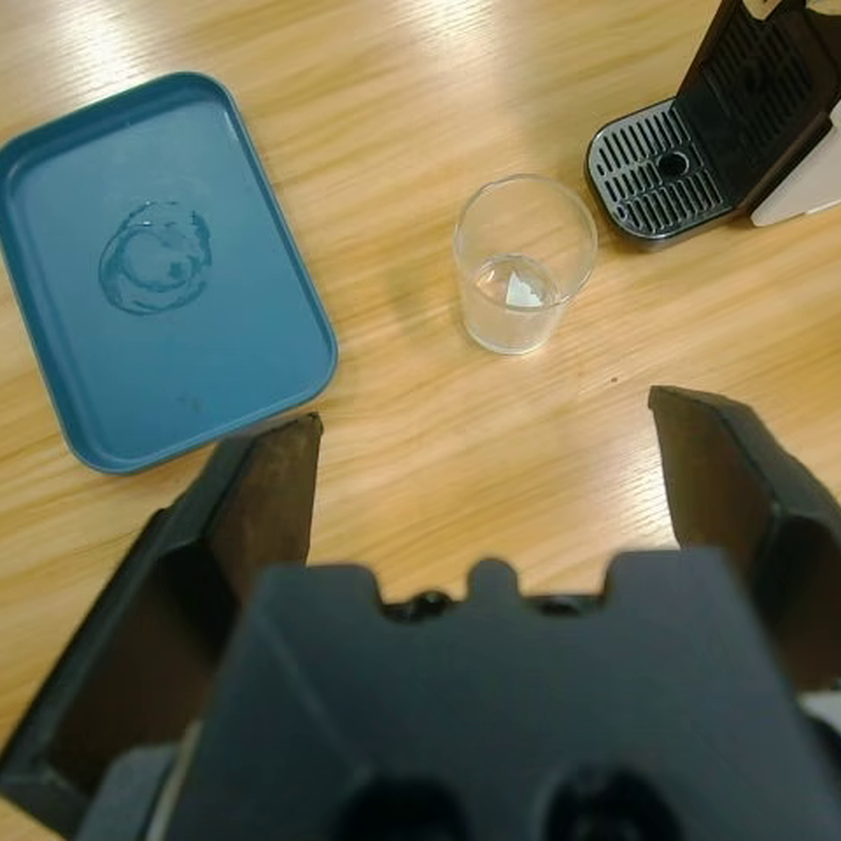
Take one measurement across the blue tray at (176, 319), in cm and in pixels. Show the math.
Actual size ~ 17.4 cm
Edge pixels: (27, 324), (283, 218)
Size in pixels = sqrt((283 - 27)**2 + (324 - 218)**2) = 277 px
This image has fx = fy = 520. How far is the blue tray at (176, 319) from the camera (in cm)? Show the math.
Distance = focal length * actual size / size in pixels = 520 * 17.4 / 277 = 32.7 cm
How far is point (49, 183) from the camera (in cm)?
34.0
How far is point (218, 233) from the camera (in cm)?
33.8
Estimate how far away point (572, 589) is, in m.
0.32
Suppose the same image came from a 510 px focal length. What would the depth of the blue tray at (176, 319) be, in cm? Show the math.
Distance = focal length * actual size / size in pixels = 510 * 17.4 / 277 = 32.0 cm
